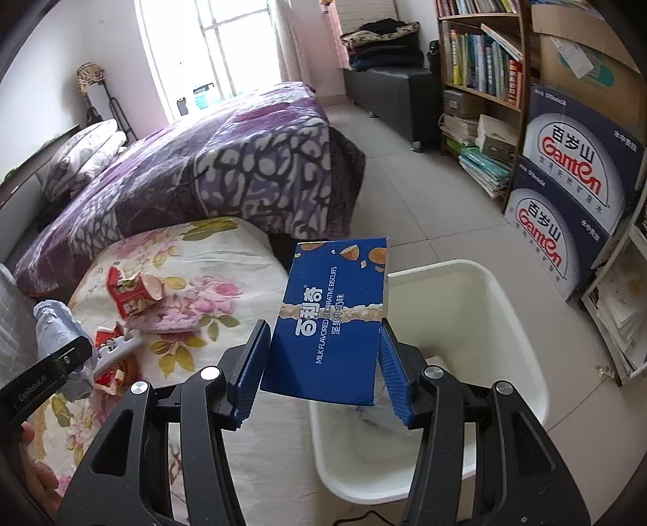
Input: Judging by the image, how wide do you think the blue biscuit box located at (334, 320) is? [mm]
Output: 50
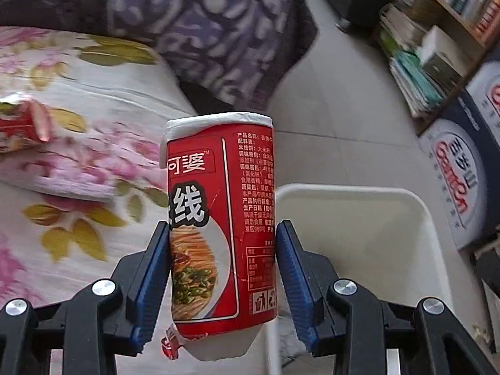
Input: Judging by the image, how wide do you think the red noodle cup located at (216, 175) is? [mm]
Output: 39
